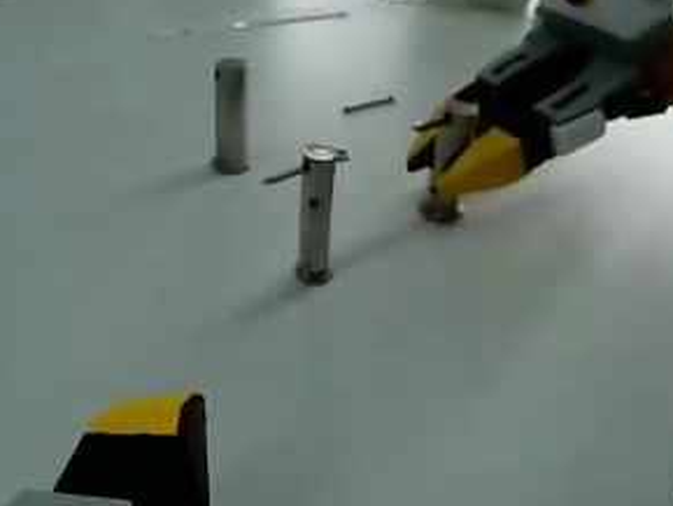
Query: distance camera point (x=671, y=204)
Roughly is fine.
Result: 31 centimeters
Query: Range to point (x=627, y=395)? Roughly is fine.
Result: 18 centimeters
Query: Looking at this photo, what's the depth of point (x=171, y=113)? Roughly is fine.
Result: 36 centimeters
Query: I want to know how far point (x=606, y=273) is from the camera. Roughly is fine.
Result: 24 centimeters
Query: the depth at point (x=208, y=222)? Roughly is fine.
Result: 26 centimeters
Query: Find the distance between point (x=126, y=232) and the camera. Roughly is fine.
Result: 25 centimeters
